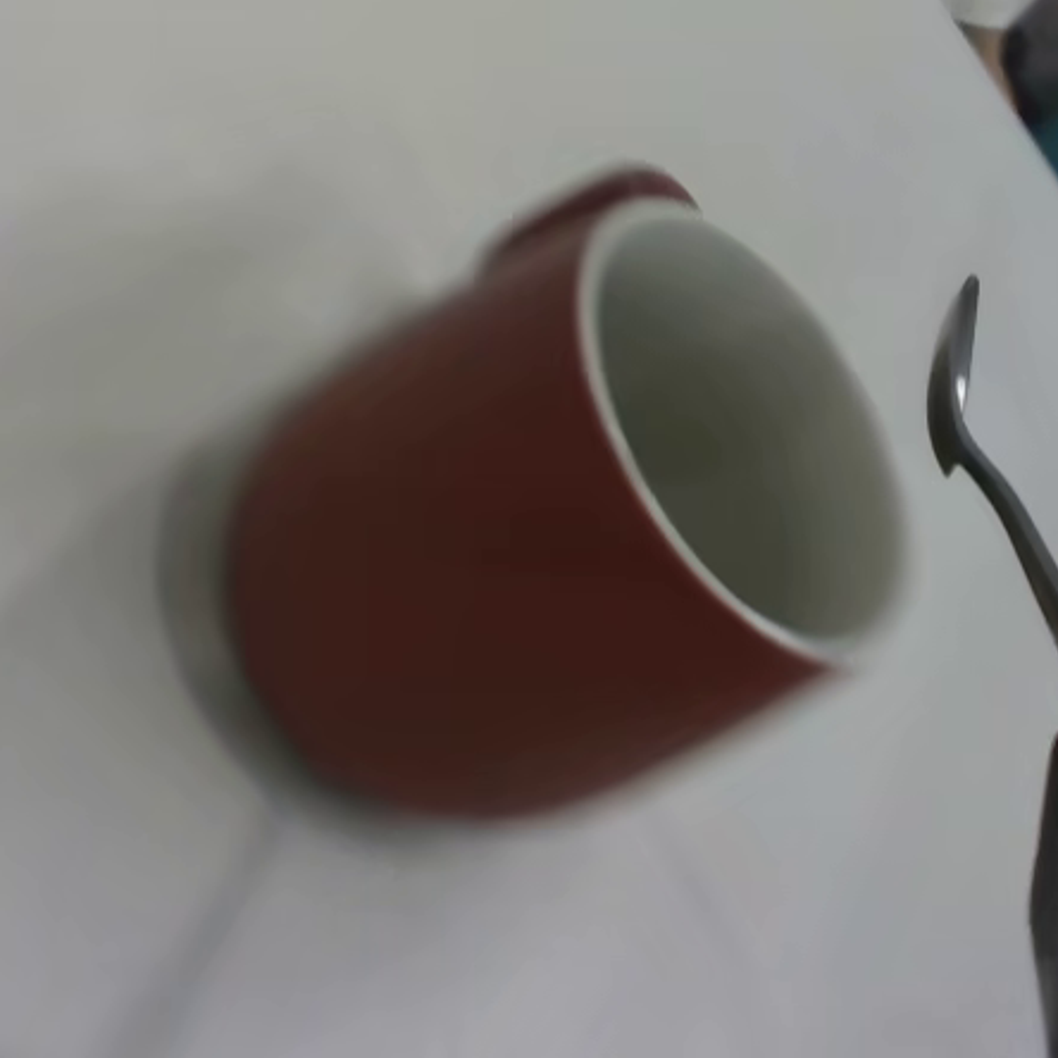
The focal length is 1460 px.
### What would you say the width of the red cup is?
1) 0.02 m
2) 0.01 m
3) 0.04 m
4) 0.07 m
4)

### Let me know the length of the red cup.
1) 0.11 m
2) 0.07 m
1)

